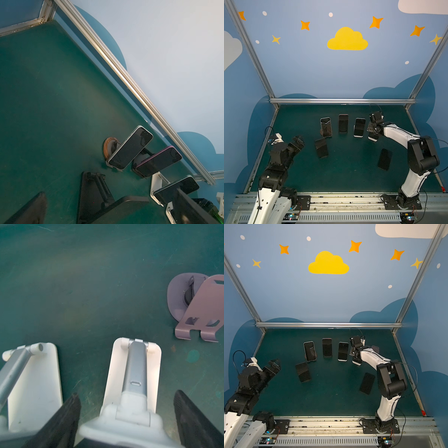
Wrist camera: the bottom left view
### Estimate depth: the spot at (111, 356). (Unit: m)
0.175 metres.

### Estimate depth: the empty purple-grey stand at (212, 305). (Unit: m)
0.136 metres.

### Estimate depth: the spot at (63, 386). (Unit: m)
0.179 metres.

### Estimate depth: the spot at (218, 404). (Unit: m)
0.154 metres.

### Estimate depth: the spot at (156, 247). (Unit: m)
0.203 metres.

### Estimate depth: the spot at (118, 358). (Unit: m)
0.171 metres.

